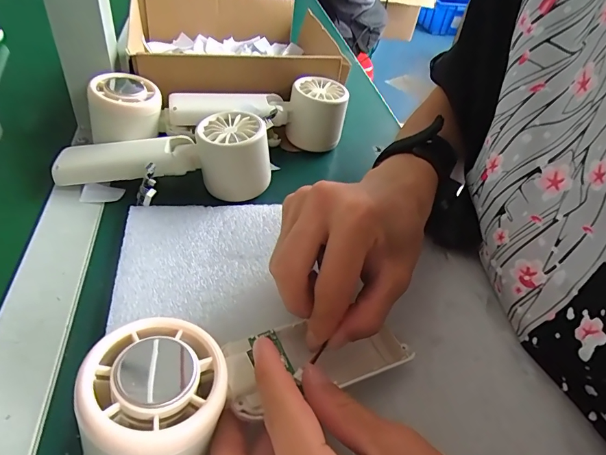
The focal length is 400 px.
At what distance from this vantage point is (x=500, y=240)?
24.9 centimetres

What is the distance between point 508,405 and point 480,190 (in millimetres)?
133

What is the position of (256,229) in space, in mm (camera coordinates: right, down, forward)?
(-35, 2, 299)

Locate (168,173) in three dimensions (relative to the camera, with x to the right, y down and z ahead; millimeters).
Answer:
(-105, -43, 314)

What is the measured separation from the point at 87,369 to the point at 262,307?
0.113 metres

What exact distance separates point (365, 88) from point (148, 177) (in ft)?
1.169

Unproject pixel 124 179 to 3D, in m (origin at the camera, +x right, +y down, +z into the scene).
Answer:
(-0.139, -0.037, 0.312)

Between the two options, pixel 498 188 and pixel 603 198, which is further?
pixel 498 188

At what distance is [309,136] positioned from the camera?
39.4 centimetres

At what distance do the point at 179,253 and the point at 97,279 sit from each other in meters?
0.054

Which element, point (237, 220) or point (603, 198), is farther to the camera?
point (237, 220)

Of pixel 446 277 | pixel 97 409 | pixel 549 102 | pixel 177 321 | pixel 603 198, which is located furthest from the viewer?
pixel 446 277

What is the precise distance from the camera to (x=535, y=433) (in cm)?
21.1

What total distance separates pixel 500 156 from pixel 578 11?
86mm

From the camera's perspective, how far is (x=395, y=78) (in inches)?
99.82

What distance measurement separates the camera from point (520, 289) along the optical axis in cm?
23.9

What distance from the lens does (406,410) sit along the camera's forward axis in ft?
0.713

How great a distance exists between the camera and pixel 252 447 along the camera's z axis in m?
0.182

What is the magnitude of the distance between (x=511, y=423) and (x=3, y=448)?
0.252 metres

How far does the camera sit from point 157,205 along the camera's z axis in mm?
301

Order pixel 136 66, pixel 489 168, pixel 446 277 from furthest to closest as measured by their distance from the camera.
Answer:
pixel 136 66 → pixel 446 277 → pixel 489 168

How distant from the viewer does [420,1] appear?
1550mm

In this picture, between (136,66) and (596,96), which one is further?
(136,66)
